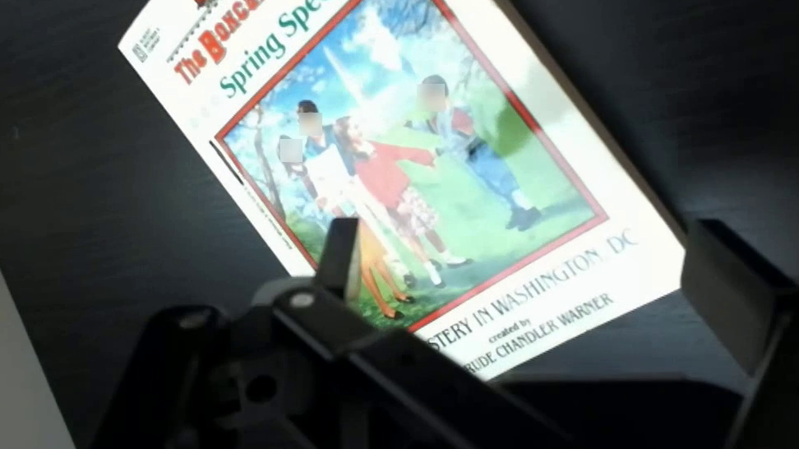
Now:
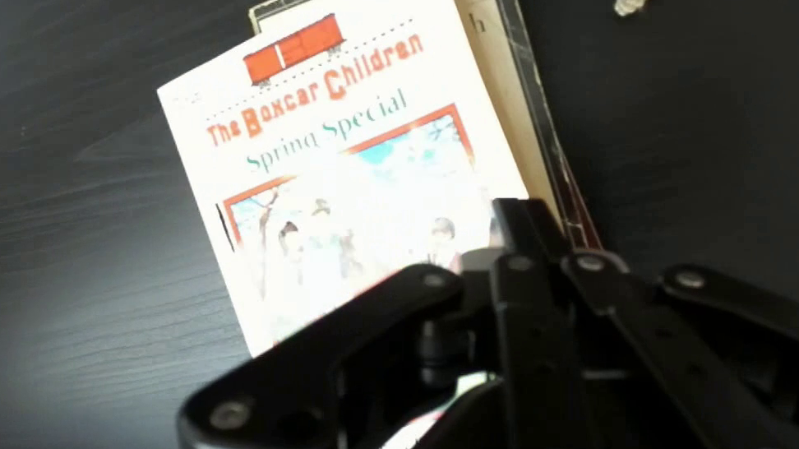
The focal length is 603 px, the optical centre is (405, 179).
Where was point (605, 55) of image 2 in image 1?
out of view
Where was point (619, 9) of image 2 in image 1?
out of view
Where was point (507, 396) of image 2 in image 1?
on the gripper
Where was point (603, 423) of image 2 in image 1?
on the gripper
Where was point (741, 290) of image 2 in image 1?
on the gripper
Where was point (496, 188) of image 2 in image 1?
moved
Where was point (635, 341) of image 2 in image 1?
on the gripper
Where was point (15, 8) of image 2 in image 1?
out of view
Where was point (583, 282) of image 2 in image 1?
on the gripper
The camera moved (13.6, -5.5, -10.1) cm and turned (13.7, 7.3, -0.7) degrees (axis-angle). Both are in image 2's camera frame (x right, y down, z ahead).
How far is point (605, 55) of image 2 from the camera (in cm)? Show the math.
In image 1: out of view, so can't triangulate
Estimated depth ≈ 24.9 cm
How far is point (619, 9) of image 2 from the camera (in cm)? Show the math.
In image 1: out of view, so can't triangulate
Estimated depth ≈ 24.4 cm
